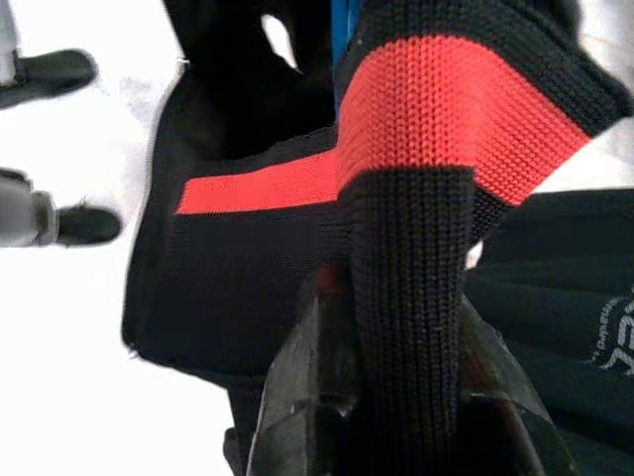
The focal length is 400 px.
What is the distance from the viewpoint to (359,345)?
63 millimetres

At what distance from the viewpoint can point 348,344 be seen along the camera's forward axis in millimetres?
62

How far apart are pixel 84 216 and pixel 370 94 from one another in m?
0.70

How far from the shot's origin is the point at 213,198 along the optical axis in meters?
0.15

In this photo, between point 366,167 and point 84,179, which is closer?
point 366,167

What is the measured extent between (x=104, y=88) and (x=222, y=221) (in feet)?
2.22

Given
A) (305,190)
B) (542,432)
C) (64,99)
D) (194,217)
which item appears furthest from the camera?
(64,99)

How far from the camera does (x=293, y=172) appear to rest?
0.427 feet

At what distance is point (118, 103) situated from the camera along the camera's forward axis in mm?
689

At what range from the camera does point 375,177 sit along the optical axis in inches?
2.39

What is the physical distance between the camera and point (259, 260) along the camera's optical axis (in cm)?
13.0

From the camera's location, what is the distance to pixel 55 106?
656mm

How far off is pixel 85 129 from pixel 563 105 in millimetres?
754

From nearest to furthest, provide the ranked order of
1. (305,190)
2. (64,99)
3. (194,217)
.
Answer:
1. (305,190)
2. (194,217)
3. (64,99)

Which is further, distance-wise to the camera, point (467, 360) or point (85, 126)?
point (85, 126)

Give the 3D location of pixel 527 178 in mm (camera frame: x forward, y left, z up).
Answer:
(72, -38, 10)

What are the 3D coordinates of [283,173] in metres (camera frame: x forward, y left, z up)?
(0.133, 0.011, 0.020)

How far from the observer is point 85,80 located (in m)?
0.64

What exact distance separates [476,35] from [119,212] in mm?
716

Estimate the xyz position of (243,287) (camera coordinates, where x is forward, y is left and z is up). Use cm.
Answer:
(13.3, 2.4, -1.8)

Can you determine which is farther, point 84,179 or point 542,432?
point 84,179

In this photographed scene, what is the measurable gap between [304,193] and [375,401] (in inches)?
2.89

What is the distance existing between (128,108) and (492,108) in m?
0.75
